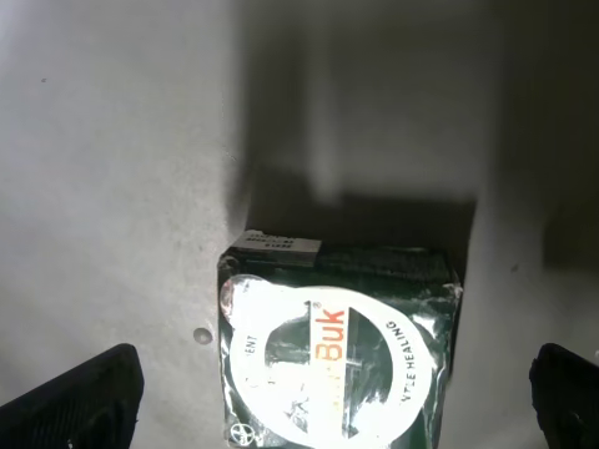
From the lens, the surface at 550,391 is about 0.079 m away.
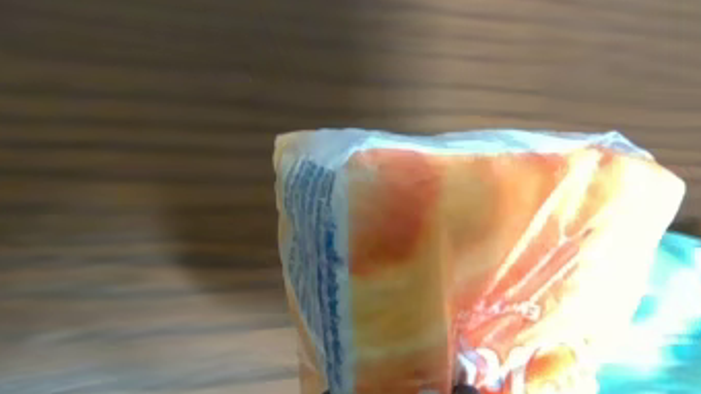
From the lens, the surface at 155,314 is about 0.144 m away.
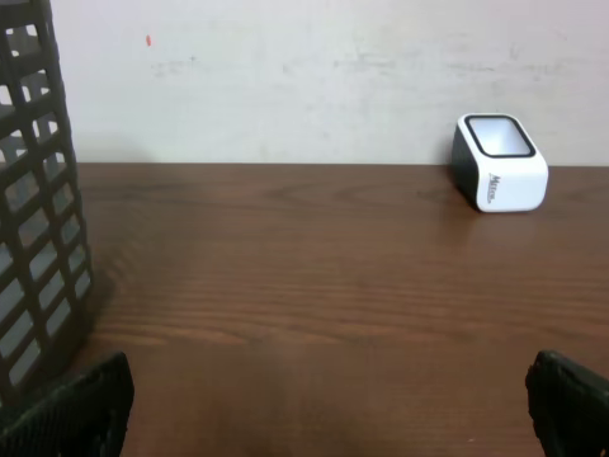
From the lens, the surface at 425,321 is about 0.340 m away.
